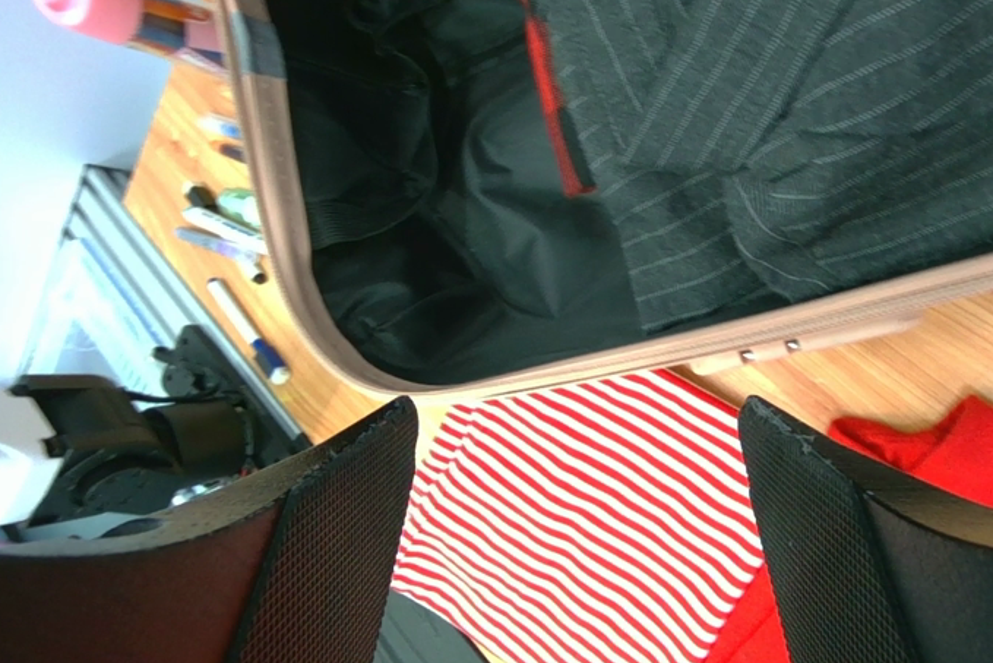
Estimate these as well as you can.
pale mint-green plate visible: nope
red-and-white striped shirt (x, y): 598,492
